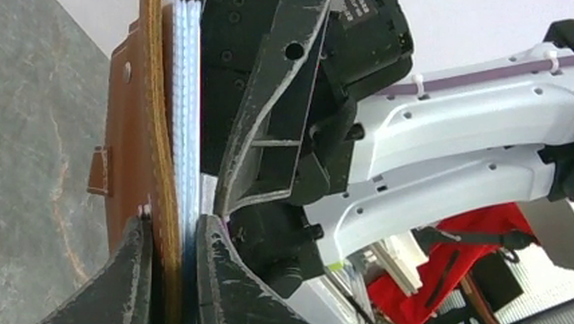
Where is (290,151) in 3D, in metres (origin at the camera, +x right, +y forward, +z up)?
(0.000, 0.264, 0.005)

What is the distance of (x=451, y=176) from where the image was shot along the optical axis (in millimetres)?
495

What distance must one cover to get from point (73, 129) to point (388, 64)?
12.37 inches

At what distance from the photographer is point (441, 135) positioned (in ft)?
1.424

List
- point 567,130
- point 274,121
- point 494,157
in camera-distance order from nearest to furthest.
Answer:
point 274,121 < point 567,130 < point 494,157

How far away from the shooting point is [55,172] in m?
0.471

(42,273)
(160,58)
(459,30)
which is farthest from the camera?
(459,30)

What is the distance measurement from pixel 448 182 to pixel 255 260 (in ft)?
0.549

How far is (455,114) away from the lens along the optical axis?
424 millimetres

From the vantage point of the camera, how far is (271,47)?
239 mm

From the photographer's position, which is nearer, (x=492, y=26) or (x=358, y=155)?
(x=358, y=155)

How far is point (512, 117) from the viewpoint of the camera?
438mm

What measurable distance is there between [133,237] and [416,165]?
0.399 meters

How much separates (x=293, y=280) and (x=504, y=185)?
0.607ft

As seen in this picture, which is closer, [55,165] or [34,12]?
[55,165]

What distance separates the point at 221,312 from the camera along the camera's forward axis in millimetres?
85

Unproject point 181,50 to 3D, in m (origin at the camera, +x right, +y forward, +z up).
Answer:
(-0.021, 0.115, 0.023)

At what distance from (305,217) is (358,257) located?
32.52 inches

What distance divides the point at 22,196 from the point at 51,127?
10.1cm

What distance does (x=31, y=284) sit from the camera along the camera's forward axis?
0.378 metres

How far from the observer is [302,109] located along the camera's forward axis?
0.263m

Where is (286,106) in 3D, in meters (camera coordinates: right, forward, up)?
(-0.001, 0.261, 0.025)
